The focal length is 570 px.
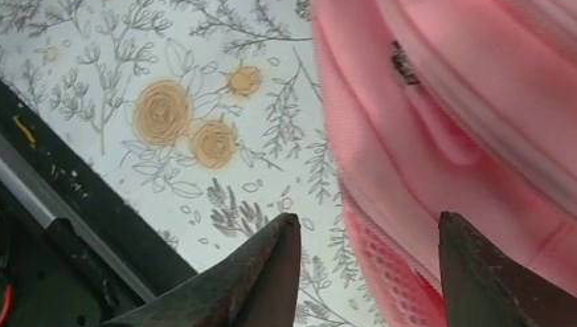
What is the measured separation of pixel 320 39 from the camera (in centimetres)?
18.7

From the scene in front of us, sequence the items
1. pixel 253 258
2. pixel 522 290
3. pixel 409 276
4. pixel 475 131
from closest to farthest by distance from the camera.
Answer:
pixel 522 290 < pixel 253 258 < pixel 475 131 < pixel 409 276

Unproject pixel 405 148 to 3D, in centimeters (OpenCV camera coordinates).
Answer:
(3.6, -0.4, 17.3)

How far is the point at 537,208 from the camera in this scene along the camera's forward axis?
0.154 m

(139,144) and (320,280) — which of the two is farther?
(139,144)

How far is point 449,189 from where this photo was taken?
0.167 m

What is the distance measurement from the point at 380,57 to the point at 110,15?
24.6 cm

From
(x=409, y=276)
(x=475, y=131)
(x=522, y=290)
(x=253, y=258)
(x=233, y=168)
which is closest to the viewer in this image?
(x=522, y=290)

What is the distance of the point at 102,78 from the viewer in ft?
1.216

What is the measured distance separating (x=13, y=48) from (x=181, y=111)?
0.468 ft

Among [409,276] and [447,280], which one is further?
[409,276]

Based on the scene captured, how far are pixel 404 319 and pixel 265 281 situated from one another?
0.324ft

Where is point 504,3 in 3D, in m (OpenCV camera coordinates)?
(0.058, -0.043, 0.148)

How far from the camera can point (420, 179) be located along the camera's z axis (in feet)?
0.559

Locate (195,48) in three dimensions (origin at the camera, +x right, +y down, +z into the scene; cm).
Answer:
(-5.3, -6.7, 34.4)

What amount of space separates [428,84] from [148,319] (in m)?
0.108

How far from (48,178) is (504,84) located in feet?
1.072

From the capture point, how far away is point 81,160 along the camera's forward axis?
37.6cm

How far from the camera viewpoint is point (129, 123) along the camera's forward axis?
0.358 m

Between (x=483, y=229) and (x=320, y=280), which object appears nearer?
(x=483, y=229)

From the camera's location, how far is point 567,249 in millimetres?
149

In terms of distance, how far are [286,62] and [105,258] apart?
0.526 feet

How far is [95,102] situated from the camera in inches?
14.61
